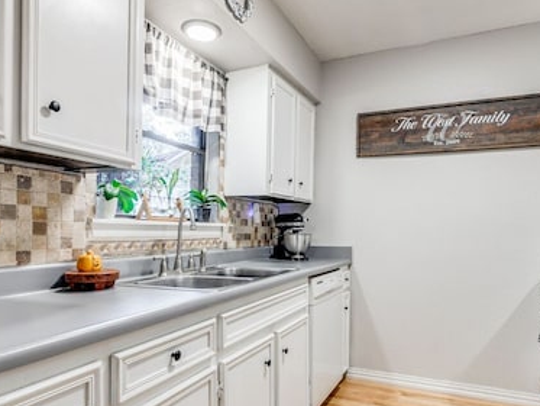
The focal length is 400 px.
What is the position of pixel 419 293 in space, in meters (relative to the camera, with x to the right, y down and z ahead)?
(1.08, 0.66, 2.80)

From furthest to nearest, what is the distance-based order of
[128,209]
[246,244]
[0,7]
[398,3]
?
[246,244]
[398,3]
[128,209]
[0,7]

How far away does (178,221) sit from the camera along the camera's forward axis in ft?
7.23

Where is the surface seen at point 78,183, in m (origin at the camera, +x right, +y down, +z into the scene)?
(-0.77, -0.07, 1.65)

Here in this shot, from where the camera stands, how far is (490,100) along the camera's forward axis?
8.77 feet

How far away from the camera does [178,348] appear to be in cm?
118

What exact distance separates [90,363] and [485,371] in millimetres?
2628

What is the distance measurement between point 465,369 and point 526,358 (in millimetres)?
379

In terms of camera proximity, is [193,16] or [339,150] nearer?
[193,16]

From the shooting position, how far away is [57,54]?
122 cm

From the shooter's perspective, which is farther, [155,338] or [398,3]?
[398,3]

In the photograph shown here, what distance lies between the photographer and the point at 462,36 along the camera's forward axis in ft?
9.18

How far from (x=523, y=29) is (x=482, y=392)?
242 centimetres

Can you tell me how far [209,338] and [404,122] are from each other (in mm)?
2253

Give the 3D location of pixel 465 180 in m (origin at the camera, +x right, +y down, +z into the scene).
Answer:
(1.36, -0.15, 2.72)

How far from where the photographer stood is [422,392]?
270 centimetres

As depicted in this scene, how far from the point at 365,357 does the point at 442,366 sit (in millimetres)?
542

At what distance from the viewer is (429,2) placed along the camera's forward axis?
2405 mm

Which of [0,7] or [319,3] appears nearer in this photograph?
[0,7]

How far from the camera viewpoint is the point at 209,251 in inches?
93.0

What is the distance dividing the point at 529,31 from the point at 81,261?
117 inches

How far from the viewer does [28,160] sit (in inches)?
54.4

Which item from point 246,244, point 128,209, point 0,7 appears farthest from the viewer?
point 246,244
